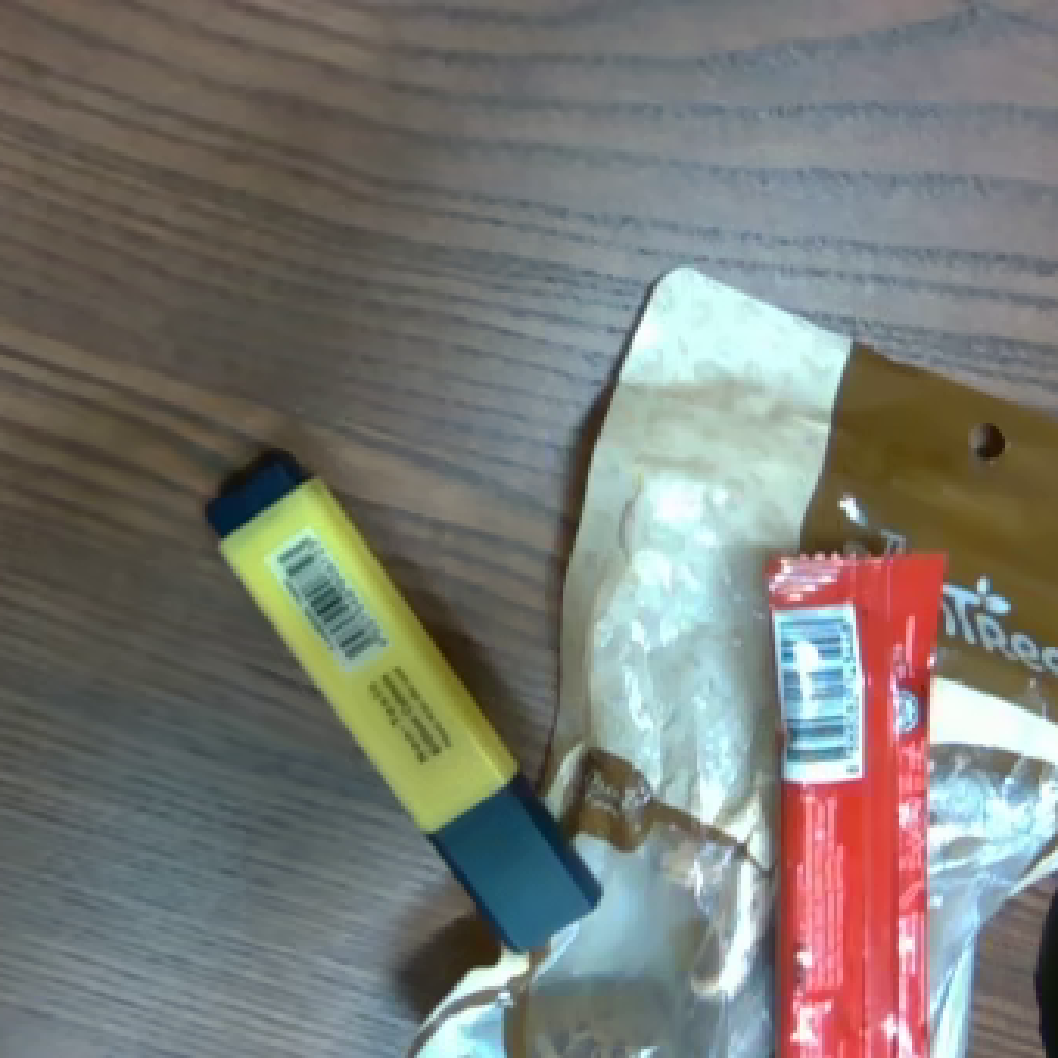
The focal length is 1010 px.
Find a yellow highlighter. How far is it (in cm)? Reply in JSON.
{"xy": [297, 555], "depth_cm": 20.4}
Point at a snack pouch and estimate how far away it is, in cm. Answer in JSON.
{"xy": [788, 446], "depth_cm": 20.2}
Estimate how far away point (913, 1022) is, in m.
0.196
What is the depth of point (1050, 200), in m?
0.209
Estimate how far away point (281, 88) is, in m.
0.201
